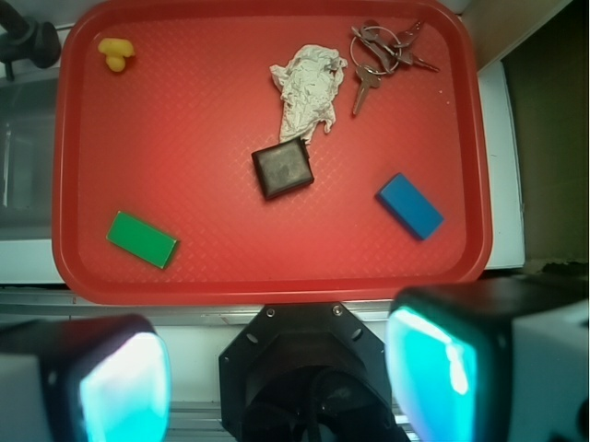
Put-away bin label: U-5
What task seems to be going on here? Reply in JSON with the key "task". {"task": "possibly picking up or sorting small objects on a tray"}
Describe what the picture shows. A gripper is above a red tray holding a green block, a blue block, a small black box-like object, crumpled pale paper, a bunch of keys and a small yellow object.
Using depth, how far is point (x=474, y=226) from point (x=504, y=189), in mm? 53 millimeters
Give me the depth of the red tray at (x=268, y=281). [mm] 275 millimeters
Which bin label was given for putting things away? Bin U-5
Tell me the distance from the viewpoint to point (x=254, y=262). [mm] 275 millimeters
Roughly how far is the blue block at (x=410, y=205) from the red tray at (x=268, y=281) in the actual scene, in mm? 145 millimeters
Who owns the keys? I can't tell from the photo who owns the keys.
